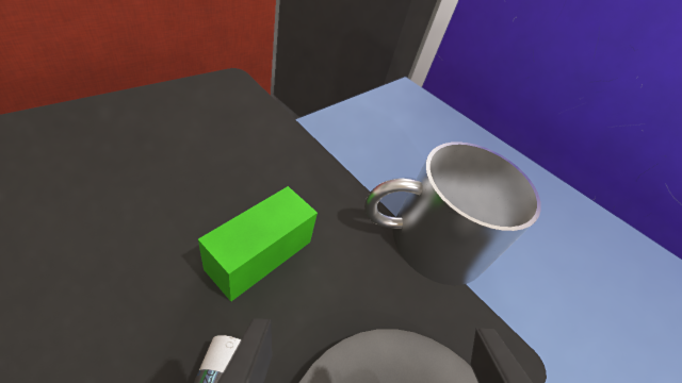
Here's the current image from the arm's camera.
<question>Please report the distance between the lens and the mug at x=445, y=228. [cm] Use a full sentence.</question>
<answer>The camera sees the mug at x=445, y=228 at a depth of 24.5cm.</answer>
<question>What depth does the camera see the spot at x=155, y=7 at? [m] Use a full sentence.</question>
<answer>The depth of the spot at x=155, y=7 is 0.520m.</answer>
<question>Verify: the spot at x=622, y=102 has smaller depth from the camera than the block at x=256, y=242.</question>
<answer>no</answer>
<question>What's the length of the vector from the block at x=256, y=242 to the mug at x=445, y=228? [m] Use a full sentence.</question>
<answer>Going straight from the block at x=256, y=242 to the mug at x=445, y=228 covers 0.131m.</answer>
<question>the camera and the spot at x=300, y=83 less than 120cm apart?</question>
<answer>no</answer>
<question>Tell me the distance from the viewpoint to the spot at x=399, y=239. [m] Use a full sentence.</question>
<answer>The z-distance from the camera to the spot at x=399, y=239 is 0.294m.</answer>
